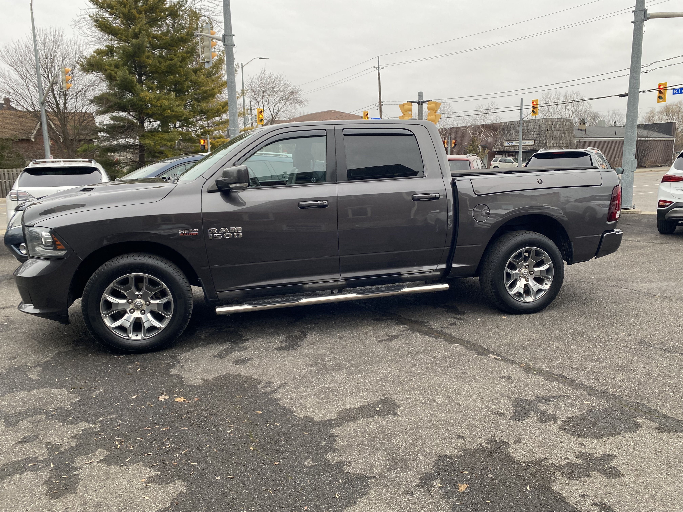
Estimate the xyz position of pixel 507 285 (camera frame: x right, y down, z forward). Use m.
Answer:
(1.73, 0.31, 5.25)

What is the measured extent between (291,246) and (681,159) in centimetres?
931

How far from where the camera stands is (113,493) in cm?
249

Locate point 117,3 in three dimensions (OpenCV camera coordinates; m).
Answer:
(-11.91, -13.44, 26.75)

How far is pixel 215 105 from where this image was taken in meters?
30.3

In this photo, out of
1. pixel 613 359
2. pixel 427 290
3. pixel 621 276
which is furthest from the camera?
pixel 621 276

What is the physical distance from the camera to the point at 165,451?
285cm

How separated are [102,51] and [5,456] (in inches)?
1137

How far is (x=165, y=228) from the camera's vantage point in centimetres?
427

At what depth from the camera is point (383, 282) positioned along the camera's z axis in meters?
4.95

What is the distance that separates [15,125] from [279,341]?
4057cm

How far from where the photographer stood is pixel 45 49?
3080cm

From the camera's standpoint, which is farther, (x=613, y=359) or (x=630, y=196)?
(x=630, y=196)

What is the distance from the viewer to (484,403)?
11.0 feet

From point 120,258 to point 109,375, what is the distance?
38.2 inches

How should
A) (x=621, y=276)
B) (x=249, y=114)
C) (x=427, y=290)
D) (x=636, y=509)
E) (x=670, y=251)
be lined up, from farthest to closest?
(x=249, y=114) > (x=670, y=251) > (x=621, y=276) > (x=427, y=290) > (x=636, y=509)

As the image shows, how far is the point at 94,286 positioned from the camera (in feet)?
13.6

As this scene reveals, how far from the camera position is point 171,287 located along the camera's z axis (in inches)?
170

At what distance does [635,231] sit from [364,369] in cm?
972

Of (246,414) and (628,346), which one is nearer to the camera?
(246,414)

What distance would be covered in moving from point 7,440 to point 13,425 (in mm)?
196

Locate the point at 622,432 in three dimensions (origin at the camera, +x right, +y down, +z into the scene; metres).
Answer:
(1.66, 1.04, 2.97)

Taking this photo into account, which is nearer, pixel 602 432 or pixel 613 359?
pixel 602 432
